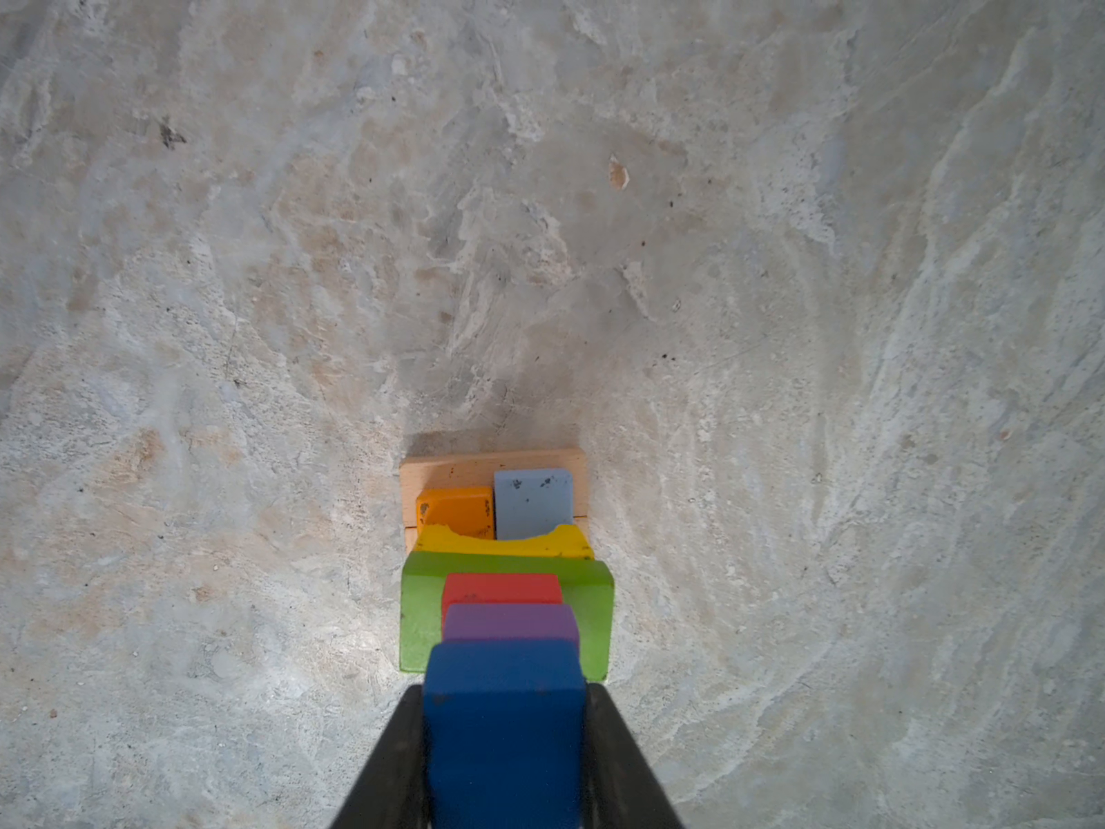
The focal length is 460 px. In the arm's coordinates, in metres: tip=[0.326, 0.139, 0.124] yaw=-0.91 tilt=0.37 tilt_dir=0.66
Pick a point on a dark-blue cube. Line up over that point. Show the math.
Dark-blue cube: at (502, 718)
Spot straight below the gripper: (502, 711)
Error right in the image: about 0.000 m
Error up in the image: about 0.004 m
Image right, in the arm's axes = (cos(yaw), sin(yaw)) = (cos(-0.91), sin(-0.91)) = (0.614, -0.790)
Image up, in the arm's axes = (-sin(yaw), cos(yaw)) = (0.790, 0.614)
Move = error right * image right + error up * image up = 0.000 * (0.614, -0.790) + 0.004 * (0.790, 0.614) = (0.003, 0.002) m
Goal = tip + move = (0.326, 0.139) + (0.003, 0.002) = (0.329, 0.141) m
Length of the move = sqrt(0.003^2 + 0.002^2) = 0.004 m
Lined up before moving (within 0.02 m)? 0.004 < 0.02, so yes
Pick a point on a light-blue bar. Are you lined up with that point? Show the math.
Light-blue bar: at (531, 501)
Spot straight below the gripper: (502, 711)
Error right in the image: about 0.010 m
Error up in the image: about 0.023 m
Image right, in the arm's axes = (cos(yaw), sin(yaw)) = (cos(-0.91), sin(-0.91)) = (0.614, -0.790)
Image up, in the arm's axes = (-sin(yaw), cos(yaw)) = (0.790, 0.614)
Move = error right * image right + error up * image up = 0.010 * (0.614, -0.790) + 0.023 * (0.790, 0.614) = (0.024, 0.006) m
Goal = tip + move = (0.326, 0.139) + (0.024, 0.006) = (0.350, 0.145) m
Length of the move = sqrt(0.024^2 + 0.006^2) = 0.025 m
Lined up (within 0.02 m)? 0.025 >= 0.02, so no
